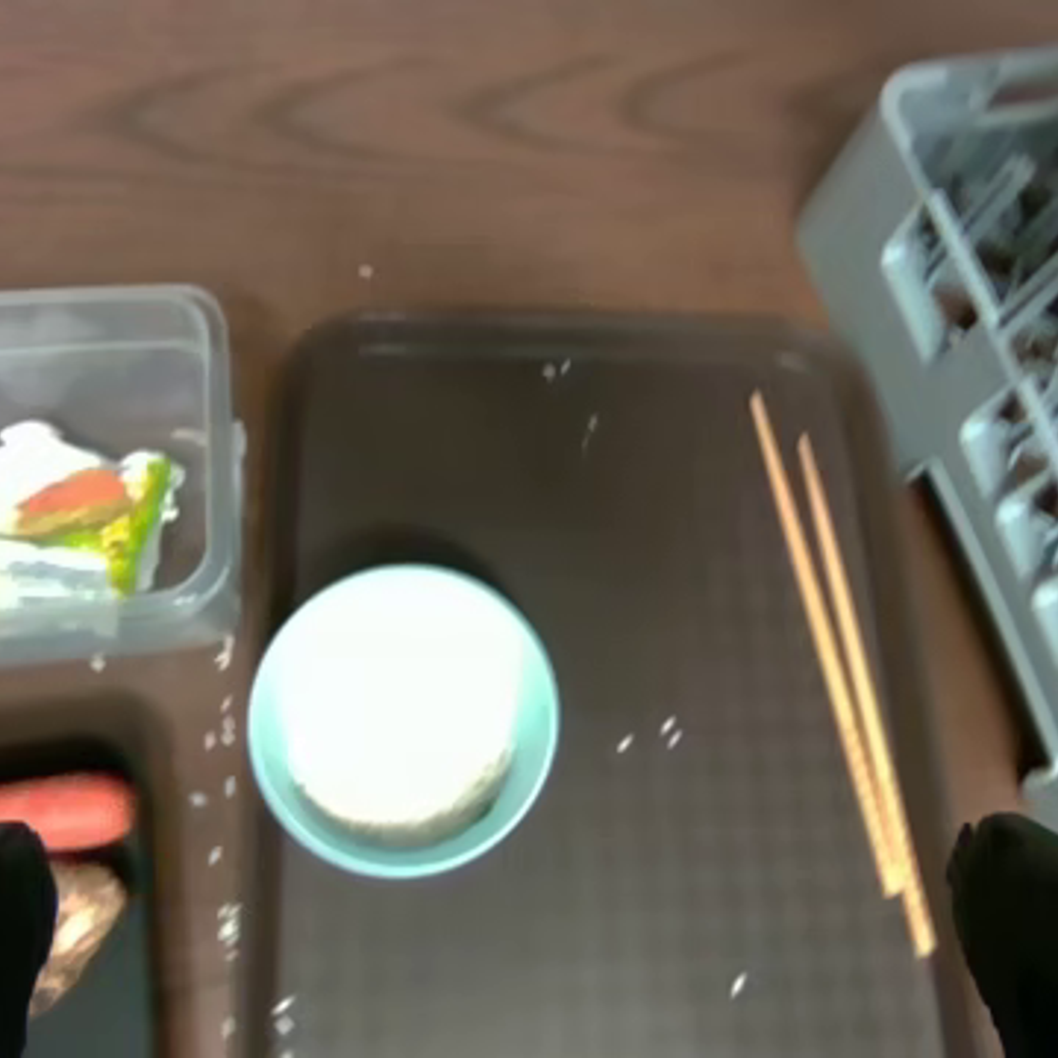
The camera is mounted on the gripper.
From the viewpoint of someone looking back toward the camera, is the orange carrot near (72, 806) on their right or left? Return JSON.
Answer:
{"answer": "right"}
Which side edge, right or left, could the orange carrot reach with the shorter sideways trip? Return JSON.
Answer:
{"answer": "left"}
